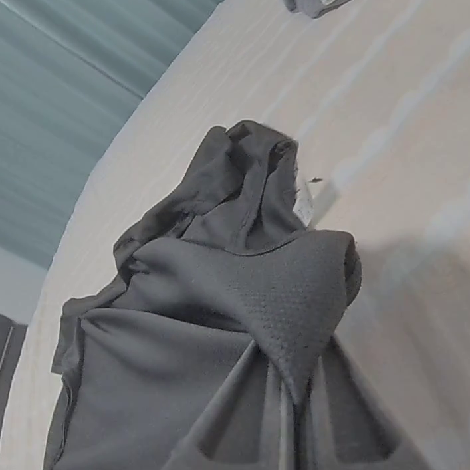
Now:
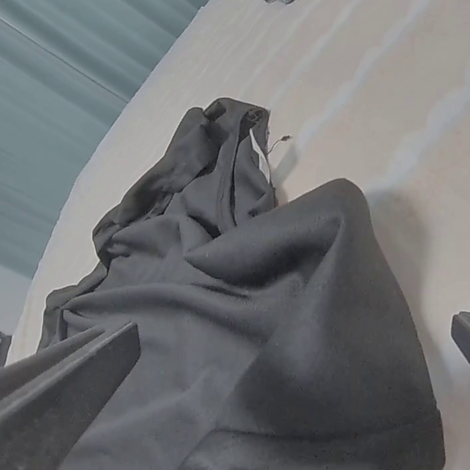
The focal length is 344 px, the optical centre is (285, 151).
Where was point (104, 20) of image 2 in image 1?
[120, 14]
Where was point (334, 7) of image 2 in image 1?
[365, 33]
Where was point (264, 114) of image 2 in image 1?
[292, 146]
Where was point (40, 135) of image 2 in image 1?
[54, 126]
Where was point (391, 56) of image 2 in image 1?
[430, 105]
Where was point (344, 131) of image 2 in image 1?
[379, 183]
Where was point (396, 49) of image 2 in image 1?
[436, 97]
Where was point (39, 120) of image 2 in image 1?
[54, 112]
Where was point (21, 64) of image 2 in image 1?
[36, 56]
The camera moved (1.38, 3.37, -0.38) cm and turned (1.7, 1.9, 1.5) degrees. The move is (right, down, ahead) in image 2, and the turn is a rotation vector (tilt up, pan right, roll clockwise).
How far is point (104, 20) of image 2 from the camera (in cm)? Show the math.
Match in image 1: (120, 14)
Lens distortion: too large to triangulate
Depth ≈ 141.4 cm
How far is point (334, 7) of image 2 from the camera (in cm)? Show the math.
Match in image 1: (365, 33)
Lens distortion: too large to triangulate
Depth ≈ 29.7 cm
